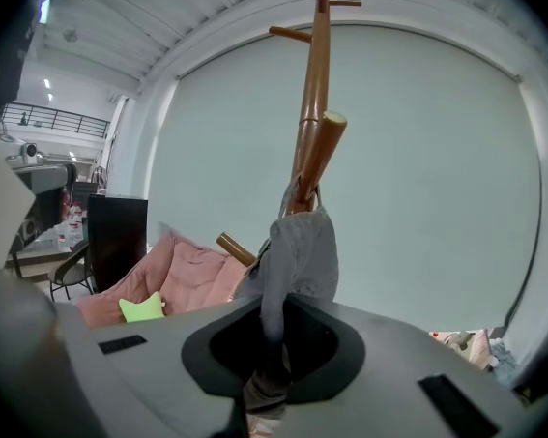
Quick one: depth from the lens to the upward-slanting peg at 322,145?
10.6 centimeters.
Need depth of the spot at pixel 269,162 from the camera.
81.2 centimeters.
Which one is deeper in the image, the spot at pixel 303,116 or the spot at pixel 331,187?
The spot at pixel 331,187.
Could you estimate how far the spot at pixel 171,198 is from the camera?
122.1 centimeters.
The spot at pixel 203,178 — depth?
103.2 centimeters.
